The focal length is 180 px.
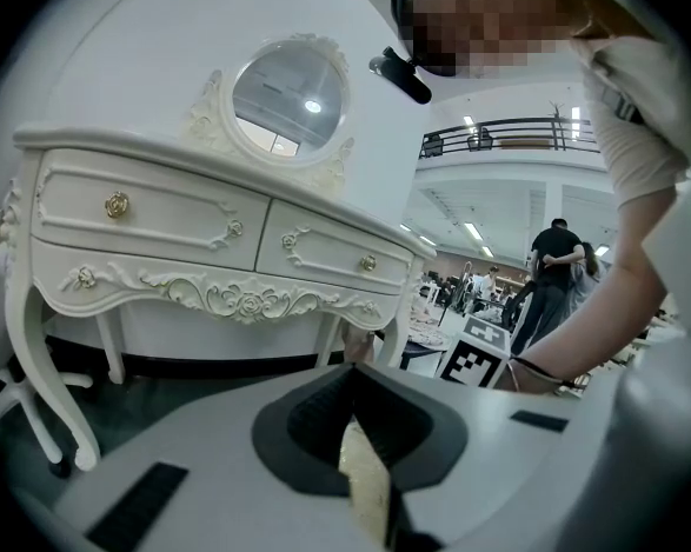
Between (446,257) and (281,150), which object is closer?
(281,150)

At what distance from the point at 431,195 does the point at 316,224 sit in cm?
410.9

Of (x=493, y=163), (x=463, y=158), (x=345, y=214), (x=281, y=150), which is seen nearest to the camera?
(x=345, y=214)

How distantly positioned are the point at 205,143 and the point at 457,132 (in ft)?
13.576

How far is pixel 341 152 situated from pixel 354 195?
0.655 ft

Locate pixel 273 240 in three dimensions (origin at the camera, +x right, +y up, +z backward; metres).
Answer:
(-0.113, 0.056, -0.267)

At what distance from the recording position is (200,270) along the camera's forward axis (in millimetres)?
212

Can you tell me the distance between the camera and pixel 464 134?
91.73 inches

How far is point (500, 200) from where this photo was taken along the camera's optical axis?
7.934ft

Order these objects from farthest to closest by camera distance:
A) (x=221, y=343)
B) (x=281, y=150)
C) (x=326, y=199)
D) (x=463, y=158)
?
(x=463, y=158), (x=221, y=343), (x=281, y=150), (x=326, y=199)

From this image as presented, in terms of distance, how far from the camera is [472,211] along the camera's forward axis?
3417mm

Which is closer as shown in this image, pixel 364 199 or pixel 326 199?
pixel 326 199

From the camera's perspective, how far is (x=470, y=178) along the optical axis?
2.183m

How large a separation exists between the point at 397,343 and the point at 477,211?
428.8 centimetres

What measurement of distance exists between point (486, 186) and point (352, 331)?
313.6 centimetres

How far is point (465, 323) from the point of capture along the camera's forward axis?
0.601 feet

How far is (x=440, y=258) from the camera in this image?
19.186 feet

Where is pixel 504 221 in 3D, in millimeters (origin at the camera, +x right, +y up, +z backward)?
(3614, 1232, -3126)

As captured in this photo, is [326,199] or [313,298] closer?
[326,199]

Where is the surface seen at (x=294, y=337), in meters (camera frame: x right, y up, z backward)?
(-0.247, -0.299, -0.826)

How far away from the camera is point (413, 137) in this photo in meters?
0.904

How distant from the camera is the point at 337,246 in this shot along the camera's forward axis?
1.065 feet

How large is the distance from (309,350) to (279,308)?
2.273ft
